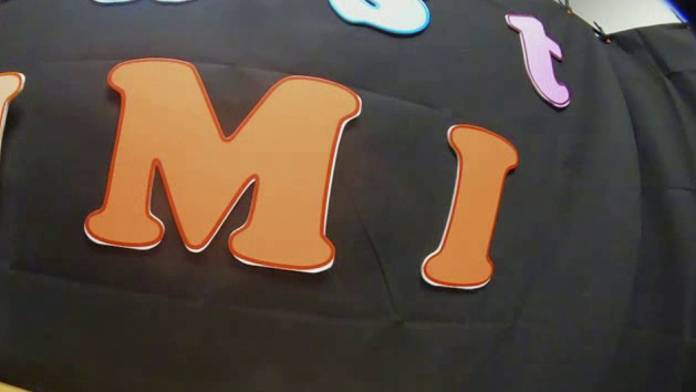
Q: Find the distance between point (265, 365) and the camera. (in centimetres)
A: about 49.0 cm
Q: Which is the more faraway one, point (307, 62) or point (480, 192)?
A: point (480, 192)
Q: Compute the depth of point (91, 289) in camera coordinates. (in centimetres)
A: about 39.7 cm
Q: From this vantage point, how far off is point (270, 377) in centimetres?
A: about 49.5 cm
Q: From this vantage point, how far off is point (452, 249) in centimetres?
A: about 57.6 cm
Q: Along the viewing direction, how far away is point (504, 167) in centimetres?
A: about 60.4 cm
